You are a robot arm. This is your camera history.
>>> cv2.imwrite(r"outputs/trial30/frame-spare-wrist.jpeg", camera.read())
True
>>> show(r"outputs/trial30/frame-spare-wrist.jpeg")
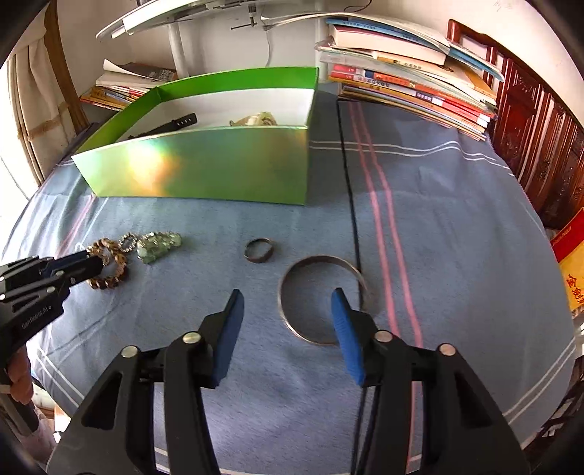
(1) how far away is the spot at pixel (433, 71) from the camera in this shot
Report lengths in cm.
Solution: 21.0
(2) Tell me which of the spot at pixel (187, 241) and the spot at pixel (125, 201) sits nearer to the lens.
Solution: spot at pixel (187, 241)
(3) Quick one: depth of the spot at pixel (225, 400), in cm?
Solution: 10.1
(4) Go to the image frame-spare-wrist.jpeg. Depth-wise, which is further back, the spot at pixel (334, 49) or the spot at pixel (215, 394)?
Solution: spot at pixel (334, 49)
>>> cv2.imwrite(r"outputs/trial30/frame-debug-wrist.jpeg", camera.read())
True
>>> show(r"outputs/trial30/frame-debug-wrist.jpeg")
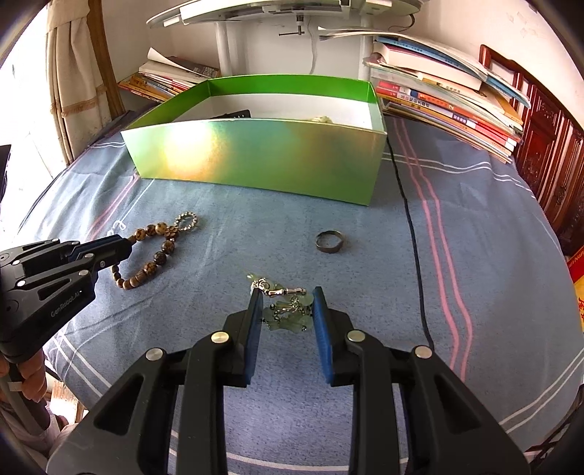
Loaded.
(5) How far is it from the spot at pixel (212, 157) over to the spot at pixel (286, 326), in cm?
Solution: 15.9
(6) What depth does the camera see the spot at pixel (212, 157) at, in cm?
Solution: 19.0
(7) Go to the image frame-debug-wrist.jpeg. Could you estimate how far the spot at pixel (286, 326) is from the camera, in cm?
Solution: 11.4
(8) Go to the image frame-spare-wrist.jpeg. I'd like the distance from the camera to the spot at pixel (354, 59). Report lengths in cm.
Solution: 24.3
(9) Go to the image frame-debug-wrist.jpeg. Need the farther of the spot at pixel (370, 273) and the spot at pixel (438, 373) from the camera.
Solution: spot at pixel (370, 273)
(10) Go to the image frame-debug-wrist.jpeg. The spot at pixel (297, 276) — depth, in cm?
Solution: 15.4
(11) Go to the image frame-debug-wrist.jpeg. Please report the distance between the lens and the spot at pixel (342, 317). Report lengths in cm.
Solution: 9.0
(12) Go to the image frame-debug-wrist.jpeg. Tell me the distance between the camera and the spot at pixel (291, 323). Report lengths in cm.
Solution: 11.4
